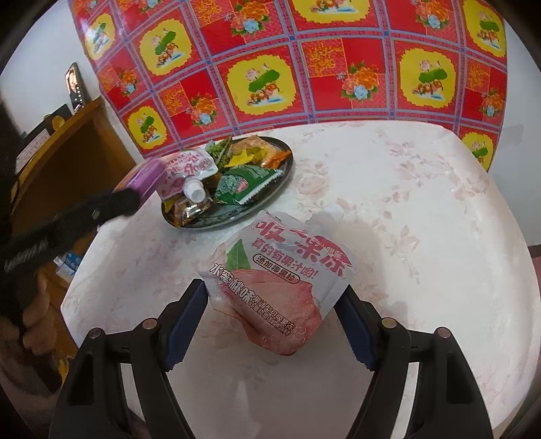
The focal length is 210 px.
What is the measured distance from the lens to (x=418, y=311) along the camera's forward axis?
106 mm

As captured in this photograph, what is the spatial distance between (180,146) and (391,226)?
17.78 inches

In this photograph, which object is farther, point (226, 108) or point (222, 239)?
point (226, 108)

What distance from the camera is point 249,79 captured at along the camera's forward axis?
0.288 metres

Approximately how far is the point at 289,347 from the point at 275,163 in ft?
0.624

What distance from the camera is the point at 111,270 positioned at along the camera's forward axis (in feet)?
0.717

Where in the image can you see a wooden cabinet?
[74, 152]

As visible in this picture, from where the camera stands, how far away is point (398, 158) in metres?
0.203

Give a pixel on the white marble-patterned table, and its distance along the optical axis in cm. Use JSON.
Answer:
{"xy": [406, 220], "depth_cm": 15.2}

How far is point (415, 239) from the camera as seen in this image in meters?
0.139

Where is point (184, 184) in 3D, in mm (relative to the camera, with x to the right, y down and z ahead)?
(-83, -40, 185)

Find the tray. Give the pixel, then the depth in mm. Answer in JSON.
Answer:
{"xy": [233, 216], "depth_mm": 188}

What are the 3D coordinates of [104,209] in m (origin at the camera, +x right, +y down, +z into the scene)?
(-0.104, -0.011, 0.099)

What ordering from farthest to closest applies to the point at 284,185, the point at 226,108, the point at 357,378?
1. the point at 226,108
2. the point at 284,185
3. the point at 357,378

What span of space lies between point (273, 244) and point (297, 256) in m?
0.015

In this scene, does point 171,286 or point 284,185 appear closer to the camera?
point 171,286

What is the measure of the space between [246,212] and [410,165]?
0.618ft

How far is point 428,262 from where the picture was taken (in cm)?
12.3

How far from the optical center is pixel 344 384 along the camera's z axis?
0.304ft

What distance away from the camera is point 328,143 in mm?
259

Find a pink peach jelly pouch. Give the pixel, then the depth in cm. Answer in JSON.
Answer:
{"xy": [277, 287], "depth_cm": 9.8}
